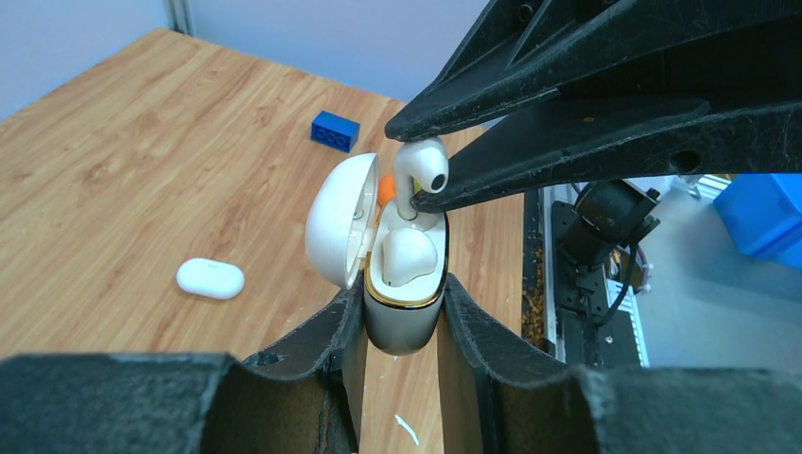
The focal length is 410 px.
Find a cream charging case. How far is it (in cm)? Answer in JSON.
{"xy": [346, 231], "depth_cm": 10.0}
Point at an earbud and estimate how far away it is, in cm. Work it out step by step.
Location: (422, 160)
Edges: (395, 181), (447, 176)
Apparent size = √((447 − 395)² + (181 − 176)²) = 52 px
Physical size ≈ 1.6 cm
Distance = focal length × physical size ÷ apparent size = 410 × 1.6 ÷ 52 = 12.6 cm
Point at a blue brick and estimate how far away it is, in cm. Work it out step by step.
Location: (335, 131)
Edges: (312, 123), (356, 139)
Apparent size = √((356 − 312)² + (139 − 123)²) = 47 px
Physical size ≈ 7.0 cm
Distance = focal length × physical size ÷ apparent size = 410 × 7.0 ÷ 47 = 61.1 cm
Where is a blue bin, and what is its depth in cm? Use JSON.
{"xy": [758, 203], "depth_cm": 66.1}
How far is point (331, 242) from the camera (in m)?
0.10
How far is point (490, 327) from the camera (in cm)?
9.5
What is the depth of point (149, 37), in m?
0.71
